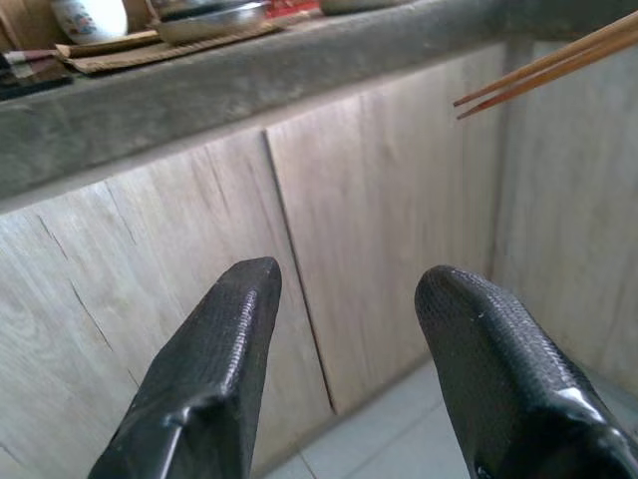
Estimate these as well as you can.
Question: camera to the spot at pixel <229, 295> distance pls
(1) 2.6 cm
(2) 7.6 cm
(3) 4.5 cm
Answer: 2

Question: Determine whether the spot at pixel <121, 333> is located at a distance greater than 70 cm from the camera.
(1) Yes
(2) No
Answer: 2

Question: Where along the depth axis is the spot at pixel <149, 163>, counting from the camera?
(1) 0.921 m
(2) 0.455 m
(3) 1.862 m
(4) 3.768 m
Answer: 2

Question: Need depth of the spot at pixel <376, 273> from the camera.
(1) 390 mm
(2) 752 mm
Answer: 2

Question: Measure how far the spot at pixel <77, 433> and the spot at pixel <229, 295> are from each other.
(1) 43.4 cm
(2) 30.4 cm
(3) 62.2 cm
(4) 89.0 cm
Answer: 3

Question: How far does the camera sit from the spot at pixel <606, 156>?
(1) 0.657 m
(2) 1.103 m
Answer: 1

